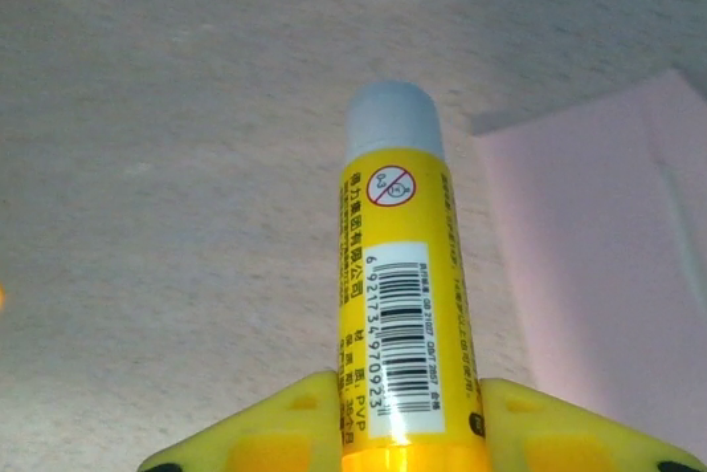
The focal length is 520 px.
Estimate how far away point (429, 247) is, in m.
0.10
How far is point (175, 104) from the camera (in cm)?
45.2
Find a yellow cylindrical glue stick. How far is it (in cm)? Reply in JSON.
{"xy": [412, 422], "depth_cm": 7.7}
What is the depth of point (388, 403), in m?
0.08
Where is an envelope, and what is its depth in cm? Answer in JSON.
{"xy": [665, 263], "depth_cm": 28.6}
